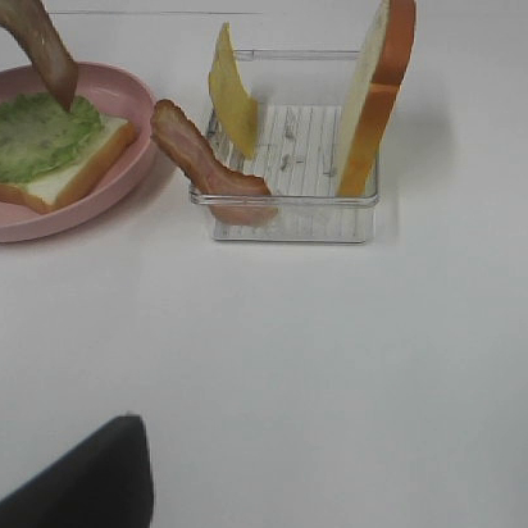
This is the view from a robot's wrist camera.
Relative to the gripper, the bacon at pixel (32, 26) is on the left.
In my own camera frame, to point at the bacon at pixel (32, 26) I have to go up.
